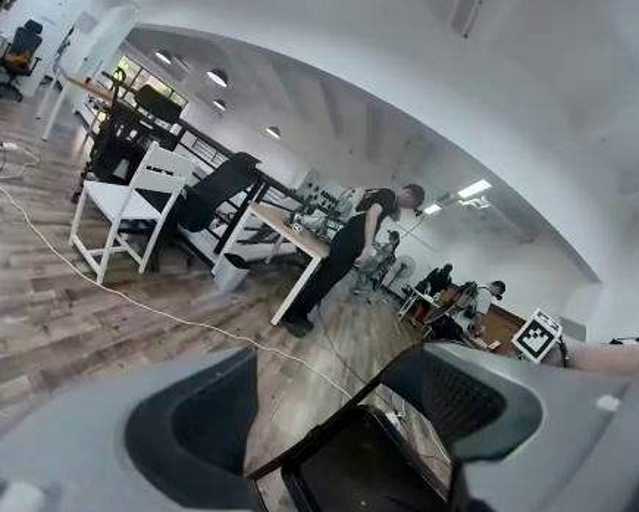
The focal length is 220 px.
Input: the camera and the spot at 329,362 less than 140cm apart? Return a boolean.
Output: False
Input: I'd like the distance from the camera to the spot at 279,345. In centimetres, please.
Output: 169.4cm or so.
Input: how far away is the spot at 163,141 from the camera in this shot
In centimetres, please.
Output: Close to 129.6cm.
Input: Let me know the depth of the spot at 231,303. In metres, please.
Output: That's 1.785m.
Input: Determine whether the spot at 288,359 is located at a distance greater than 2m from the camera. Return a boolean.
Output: False
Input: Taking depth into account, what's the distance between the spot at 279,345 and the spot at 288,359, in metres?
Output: About 0.152m.
